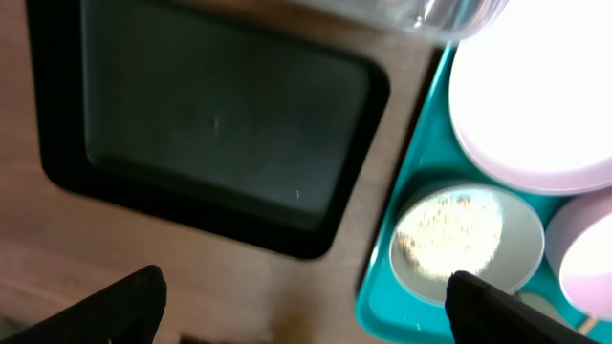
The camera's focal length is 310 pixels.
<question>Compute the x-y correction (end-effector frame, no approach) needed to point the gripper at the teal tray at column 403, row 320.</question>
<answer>11.1 cm to the right and 23.6 cm down, then it's aligned.</answer>
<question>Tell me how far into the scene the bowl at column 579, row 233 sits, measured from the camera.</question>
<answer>23.9 cm or so.</answer>
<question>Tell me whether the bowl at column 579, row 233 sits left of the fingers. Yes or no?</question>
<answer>No</answer>
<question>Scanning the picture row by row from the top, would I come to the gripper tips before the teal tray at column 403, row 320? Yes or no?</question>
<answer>Yes.</answer>
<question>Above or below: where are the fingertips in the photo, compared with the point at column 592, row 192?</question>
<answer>The fingertips appear below the point at column 592, row 192 in the photo.</answer>
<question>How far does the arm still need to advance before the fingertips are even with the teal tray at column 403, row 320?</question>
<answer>17.3 cm.</answer>
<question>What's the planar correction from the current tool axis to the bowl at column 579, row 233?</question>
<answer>The alignment correction needed for the bowl at column 579, row 233 in the tool frame is 21.2 cm to the right and 7.5 cm down.</answer>
